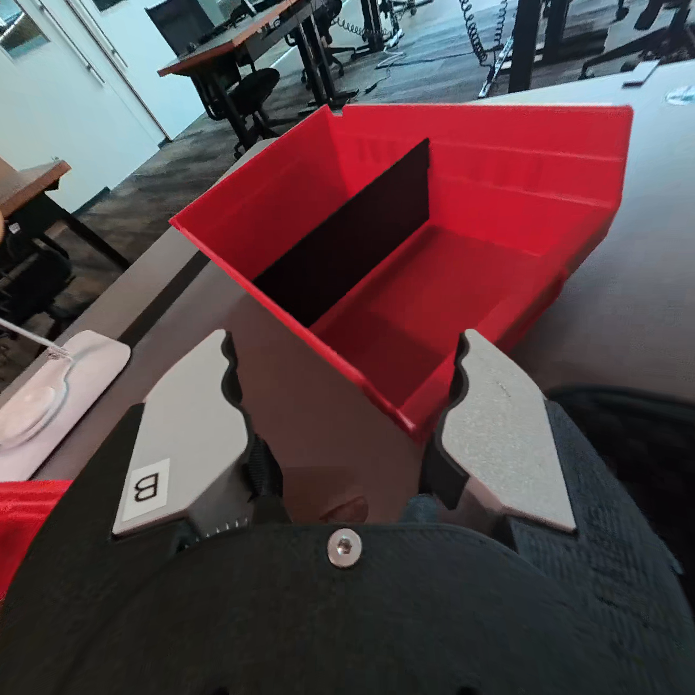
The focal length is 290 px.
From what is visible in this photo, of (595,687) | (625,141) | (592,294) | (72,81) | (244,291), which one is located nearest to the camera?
(595,687)

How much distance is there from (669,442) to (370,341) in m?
0.183

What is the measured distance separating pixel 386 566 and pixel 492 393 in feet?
0.191

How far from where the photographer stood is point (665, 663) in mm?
41

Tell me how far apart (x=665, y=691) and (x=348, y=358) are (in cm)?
21.9

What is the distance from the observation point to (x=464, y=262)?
0.265 m

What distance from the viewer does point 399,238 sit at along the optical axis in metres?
0.290

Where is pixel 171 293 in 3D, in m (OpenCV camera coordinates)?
(-0.249, -0.077, 0.413)

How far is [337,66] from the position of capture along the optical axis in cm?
325.4

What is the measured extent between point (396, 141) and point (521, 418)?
0.290m

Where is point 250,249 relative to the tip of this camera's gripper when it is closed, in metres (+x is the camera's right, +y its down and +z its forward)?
(-0.110, -0.101, 0.189)

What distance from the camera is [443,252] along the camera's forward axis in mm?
280

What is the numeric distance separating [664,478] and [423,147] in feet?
0.890

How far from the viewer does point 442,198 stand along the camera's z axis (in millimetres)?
276

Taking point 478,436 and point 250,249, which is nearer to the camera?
point 478,436

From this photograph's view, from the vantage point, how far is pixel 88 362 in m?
0.376

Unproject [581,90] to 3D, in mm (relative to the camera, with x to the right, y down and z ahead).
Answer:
(286, -314, 357)

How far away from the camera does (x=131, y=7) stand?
11.254ft

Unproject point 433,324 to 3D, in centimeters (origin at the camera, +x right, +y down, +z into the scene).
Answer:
(7.1, -1.9, 24.1)

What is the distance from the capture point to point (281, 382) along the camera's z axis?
0.264 m

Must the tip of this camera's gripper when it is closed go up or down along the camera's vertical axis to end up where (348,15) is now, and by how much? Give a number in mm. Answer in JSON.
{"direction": "up", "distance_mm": 3738}

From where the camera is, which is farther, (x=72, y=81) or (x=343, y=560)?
(x=72, y=81)

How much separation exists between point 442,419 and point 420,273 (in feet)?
0.722

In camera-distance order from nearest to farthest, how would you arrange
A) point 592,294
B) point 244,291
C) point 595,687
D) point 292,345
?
point 595,687
point 592,294
point 292,345
point 244,291

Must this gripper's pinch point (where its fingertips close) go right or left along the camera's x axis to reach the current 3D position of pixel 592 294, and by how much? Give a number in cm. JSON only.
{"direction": "right", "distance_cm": 18.1}

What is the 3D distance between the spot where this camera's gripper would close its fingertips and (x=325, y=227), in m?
0.120

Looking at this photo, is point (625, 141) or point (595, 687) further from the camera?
point (625, 141)
